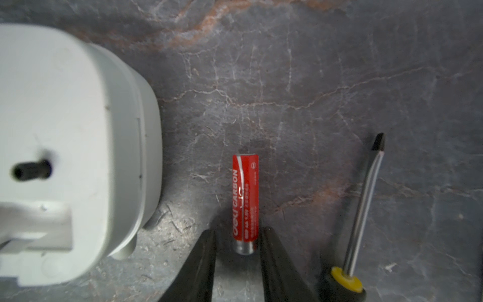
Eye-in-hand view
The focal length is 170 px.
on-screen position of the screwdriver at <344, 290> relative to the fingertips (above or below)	Below.
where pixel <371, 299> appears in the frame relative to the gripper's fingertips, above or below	Below.
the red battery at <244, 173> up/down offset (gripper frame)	3.8 centimetres up.
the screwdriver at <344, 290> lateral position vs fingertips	5.3 centimetres to the right.
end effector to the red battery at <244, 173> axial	0.9 centimetres.
